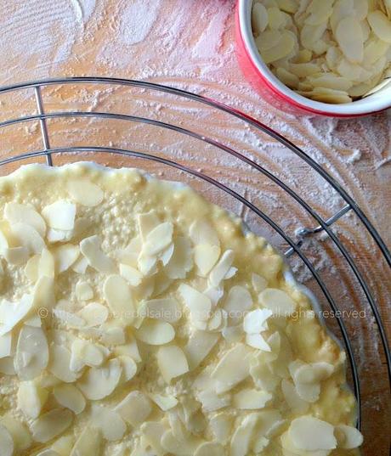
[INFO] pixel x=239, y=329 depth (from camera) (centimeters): 39.1
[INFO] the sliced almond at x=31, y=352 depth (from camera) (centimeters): 38.2
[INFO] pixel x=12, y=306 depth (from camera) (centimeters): 38.3
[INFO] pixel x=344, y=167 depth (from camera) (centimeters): 46.8
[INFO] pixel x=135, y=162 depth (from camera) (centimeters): 46.2
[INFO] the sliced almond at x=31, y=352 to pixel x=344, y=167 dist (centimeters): 18.7
